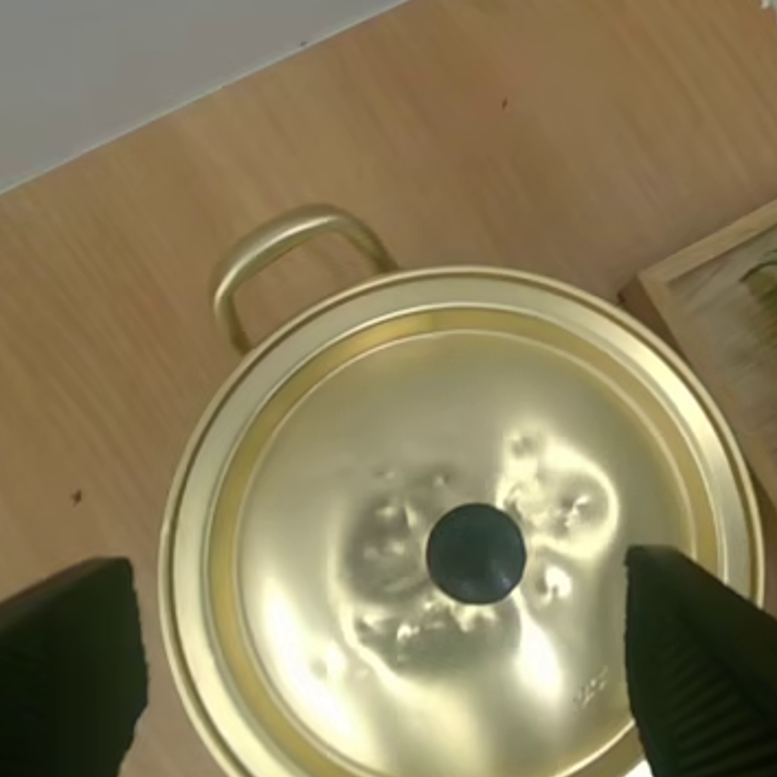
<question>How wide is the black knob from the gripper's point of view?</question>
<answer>Maybe 0.025 metres.</answer>
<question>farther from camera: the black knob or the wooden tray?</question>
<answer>The wooden tray sits farther back.</answer>
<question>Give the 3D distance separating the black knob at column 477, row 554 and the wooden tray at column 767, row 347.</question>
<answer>Around 0.169 metres.</answer>
